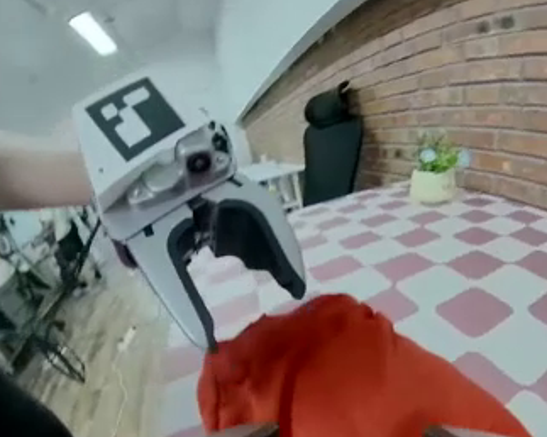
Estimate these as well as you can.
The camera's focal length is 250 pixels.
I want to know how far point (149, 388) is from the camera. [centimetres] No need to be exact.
Roughly 128 centimetres

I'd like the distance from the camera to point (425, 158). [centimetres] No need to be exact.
Roughly 56 centimetres

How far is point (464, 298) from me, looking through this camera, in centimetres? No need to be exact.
Roughly 24 centimetres

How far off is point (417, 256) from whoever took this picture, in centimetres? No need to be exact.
Roughly 37 centimetres

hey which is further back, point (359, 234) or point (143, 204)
Point (359, 234)

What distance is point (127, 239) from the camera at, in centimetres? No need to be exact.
Roughly 18 centimetres

